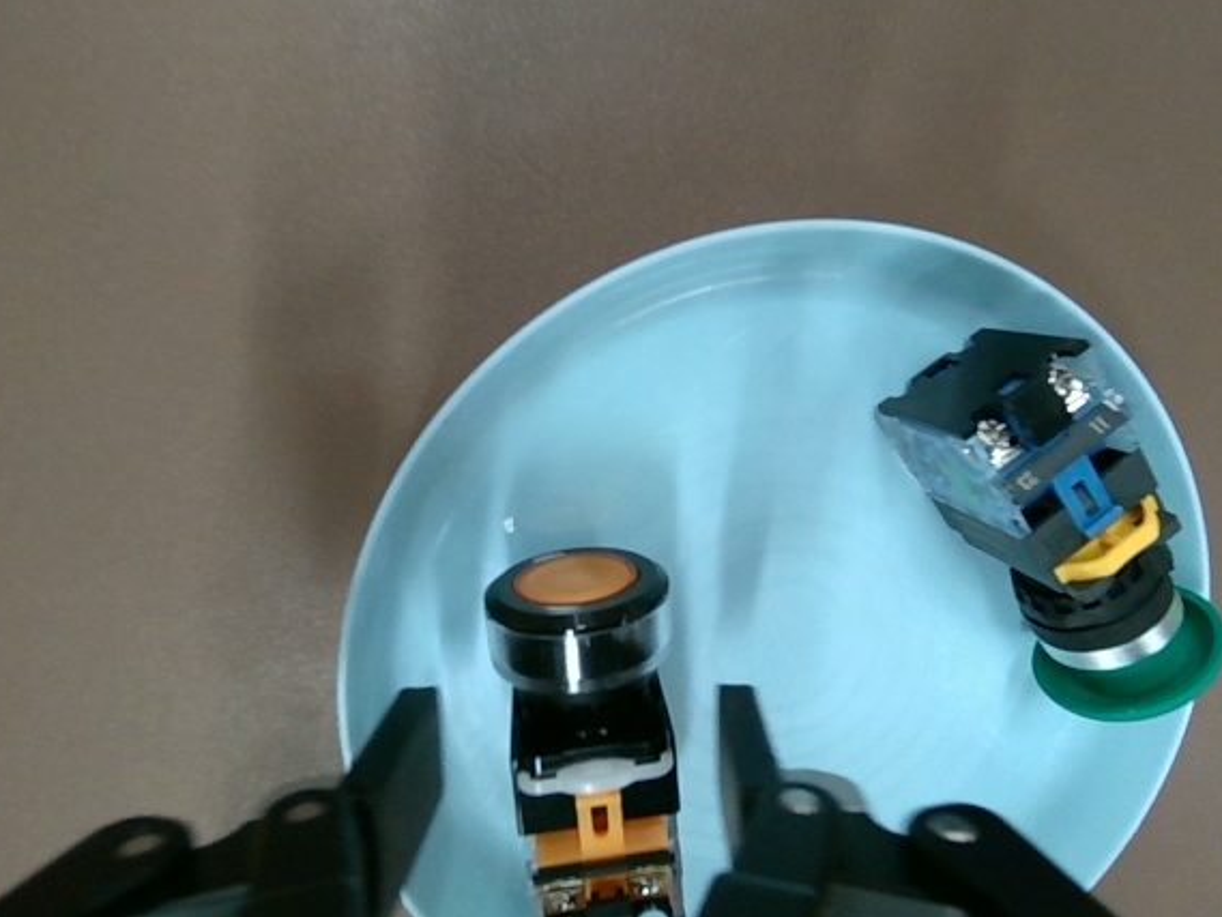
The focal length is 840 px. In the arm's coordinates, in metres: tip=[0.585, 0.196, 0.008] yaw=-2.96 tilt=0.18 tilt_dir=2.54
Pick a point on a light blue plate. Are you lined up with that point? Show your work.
Light blue plate: at (797, 598)
Where the gripper would land: (579, 727)
Error right in the picture ≈ 0.049 m
Error up in the picture ≈ 0.016 m
Picture right, in the arm's axes = (cos(yaw), sin(yaw)) = (cos(-2.96), sin(-2.96)) = (-0.984, -0.181)
Picture up, in the arm's axes = (-sin(yaw), cos(yaw)) = (0.181, -0.984)
Move = error right · picture right + error up · picture up = 0.049 · (-0.984, -0.181) + 0.016 · (0.181, -0.984) = (-0.045, -0.025) m
Goal = tip + move = (0.585, 0.196) + (-0.045, -0.025) = (0.540, 0.171) m
Length of the move = √((-0.045)² + (-0.025)²) = 0.051 m
Lined up (within 0.02 m)? 0.051 ≥ 0.02, so no
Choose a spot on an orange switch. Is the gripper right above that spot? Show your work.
Orange switch: at (583, 630)
Where the gripper would land: (579, 727)
Error right in the picture ≈ 0.000 m
Error up in the picture ≈ 0.029 m
Picture right, in the arm's axes = (cos(yaw), sin(yaw)) = (cos(-2.96), sin(-2.96)) = (-0.984, -0.181)
Picture up, in the arm's axes = (-sin(yaw), cos(yaw)) = (0.181, -0.984)
Move = error right · picture right + error up · picture up = 0.000 · (-0.984, -0.181) + 0.029 · (0.181, -0.984) = (0.005, -0.029) m
Goal = tip + move = (0.585, 0.196) + (0.005, -0.029) = (0.590, 0.167) m
Length of the move = √(0.005² + (-0.029)²) = 0.029 m
Lined up (within 0.02 m)? 0.029 ≥ 0.02, so no
